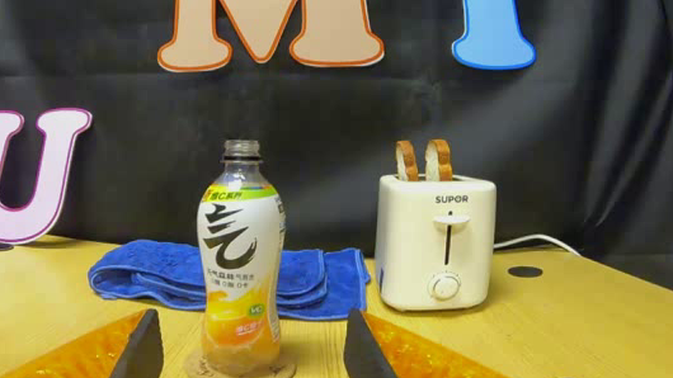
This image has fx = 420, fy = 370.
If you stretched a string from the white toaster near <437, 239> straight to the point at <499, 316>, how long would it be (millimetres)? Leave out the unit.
145

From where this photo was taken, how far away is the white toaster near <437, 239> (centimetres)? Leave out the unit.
43.2

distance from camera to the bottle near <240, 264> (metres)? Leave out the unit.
0.273

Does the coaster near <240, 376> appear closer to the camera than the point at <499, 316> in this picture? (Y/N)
Y

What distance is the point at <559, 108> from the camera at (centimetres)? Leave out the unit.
65.6

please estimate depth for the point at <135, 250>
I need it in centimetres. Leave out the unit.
52.5

